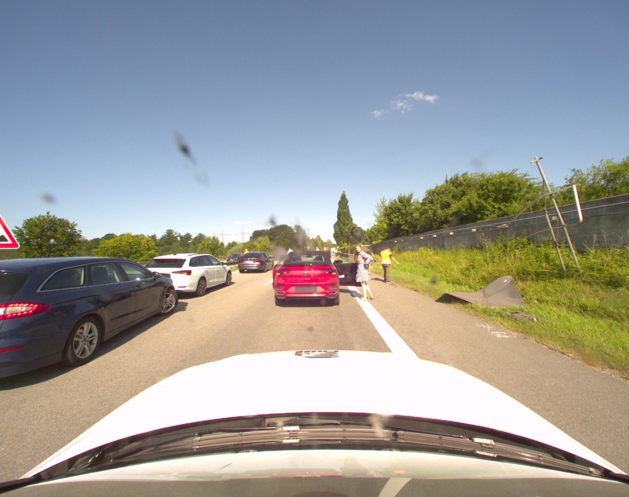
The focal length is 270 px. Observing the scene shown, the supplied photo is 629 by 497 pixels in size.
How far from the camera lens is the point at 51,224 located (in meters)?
30.7

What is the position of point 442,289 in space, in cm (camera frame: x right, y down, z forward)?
(422, 132, 885)

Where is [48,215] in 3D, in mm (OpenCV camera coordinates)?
(-30197, -3664, 30483)

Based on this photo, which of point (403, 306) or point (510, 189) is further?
point (510, 189)

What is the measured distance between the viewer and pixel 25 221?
29480mm

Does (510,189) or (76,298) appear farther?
(510,189)

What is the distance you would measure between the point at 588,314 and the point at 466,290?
154 inches

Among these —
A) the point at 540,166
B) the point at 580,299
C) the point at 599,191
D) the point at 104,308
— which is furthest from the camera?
the point at 599,191

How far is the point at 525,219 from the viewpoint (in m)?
10.9

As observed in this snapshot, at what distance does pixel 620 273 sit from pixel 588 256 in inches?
47.9

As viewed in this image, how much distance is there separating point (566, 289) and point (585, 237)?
2.93m

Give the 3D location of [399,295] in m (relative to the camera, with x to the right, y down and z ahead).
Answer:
(2.86, 1.53, 9.00)

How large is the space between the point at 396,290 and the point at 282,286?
4.89 m

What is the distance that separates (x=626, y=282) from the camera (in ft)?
20.5

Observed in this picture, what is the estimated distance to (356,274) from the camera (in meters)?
8.02

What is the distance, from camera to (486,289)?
30.2ft

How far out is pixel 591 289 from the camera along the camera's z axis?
22.5 feet

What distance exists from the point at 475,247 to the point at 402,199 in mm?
15848

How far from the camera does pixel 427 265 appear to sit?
16733mm

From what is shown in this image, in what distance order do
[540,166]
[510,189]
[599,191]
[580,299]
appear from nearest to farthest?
1. [580,299]
2. [540,166]
3. [599,191]
4. [510,189]

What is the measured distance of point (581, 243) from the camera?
8.91 metres

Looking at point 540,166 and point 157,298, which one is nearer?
point 157,298

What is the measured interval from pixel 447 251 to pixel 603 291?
10416mm
